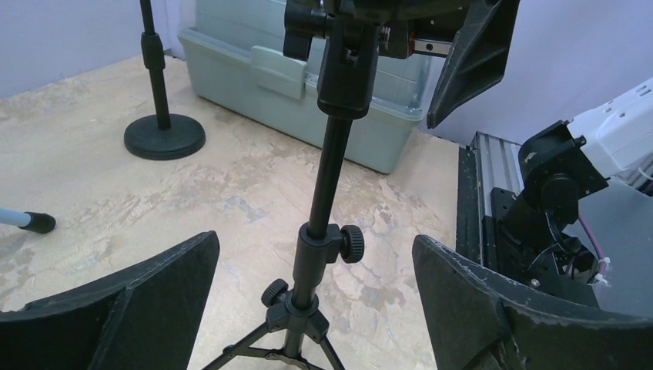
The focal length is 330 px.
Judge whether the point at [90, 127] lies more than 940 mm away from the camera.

No.

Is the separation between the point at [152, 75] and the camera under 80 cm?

Yes.

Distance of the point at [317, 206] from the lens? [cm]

Around 16.6 cm.

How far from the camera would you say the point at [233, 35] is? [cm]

Around 50.6 cm.

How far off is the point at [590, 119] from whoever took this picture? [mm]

Around 348 mm.

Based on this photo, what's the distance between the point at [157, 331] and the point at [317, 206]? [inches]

Around 3.5 in.

